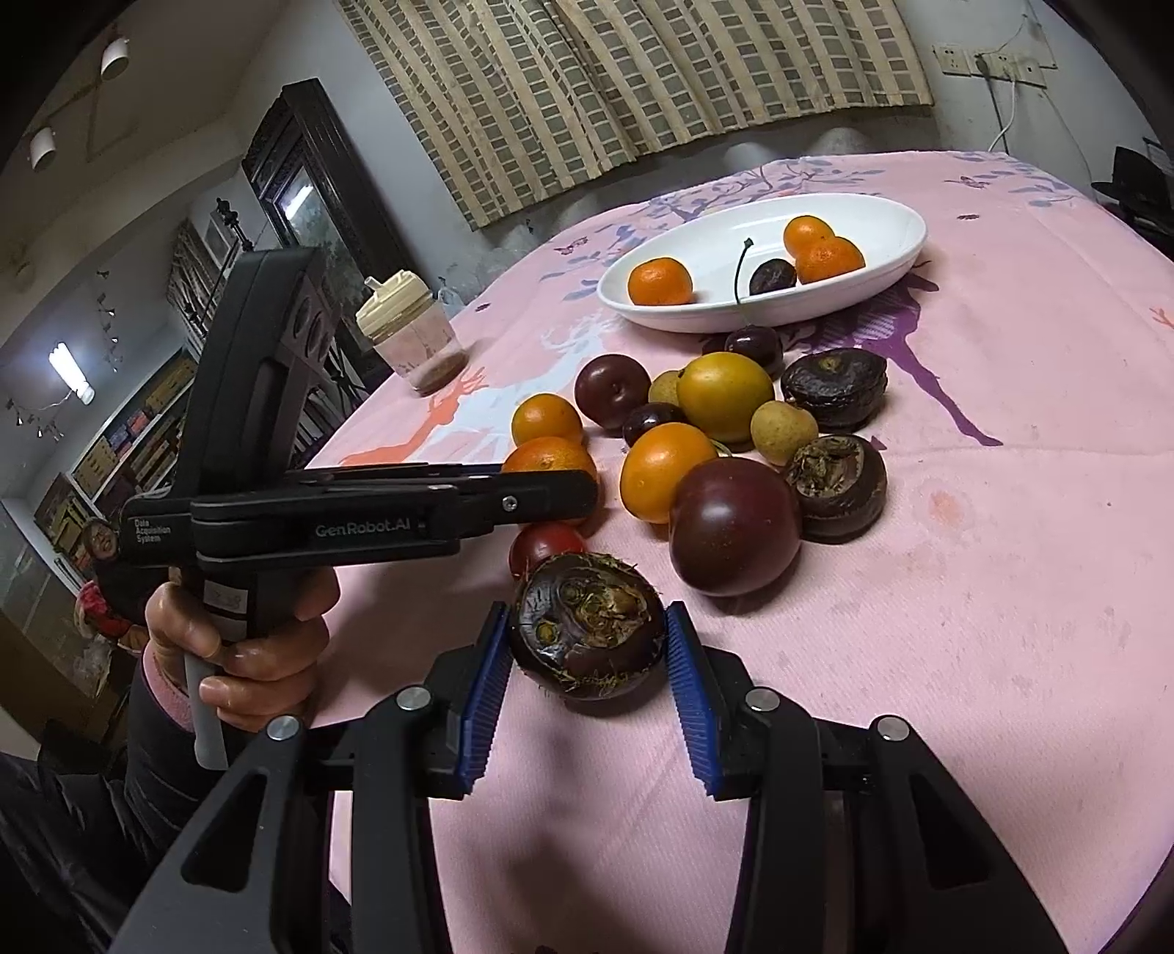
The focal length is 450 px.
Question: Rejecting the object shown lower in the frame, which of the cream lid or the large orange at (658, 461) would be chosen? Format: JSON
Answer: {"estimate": "the cream lid"}

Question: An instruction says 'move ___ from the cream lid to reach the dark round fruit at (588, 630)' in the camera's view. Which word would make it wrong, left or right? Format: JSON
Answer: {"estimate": "left"}

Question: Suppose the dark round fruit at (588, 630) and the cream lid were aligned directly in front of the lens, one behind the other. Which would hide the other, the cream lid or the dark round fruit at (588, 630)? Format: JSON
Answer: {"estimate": "the dark round fruit"}

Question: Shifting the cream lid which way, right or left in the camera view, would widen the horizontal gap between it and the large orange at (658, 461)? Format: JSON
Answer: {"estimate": "left"}

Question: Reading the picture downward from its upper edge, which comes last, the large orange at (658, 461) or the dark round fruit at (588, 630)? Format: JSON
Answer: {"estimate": "the dark round fruit"}

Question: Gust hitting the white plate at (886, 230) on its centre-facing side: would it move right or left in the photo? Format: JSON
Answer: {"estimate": "right"}

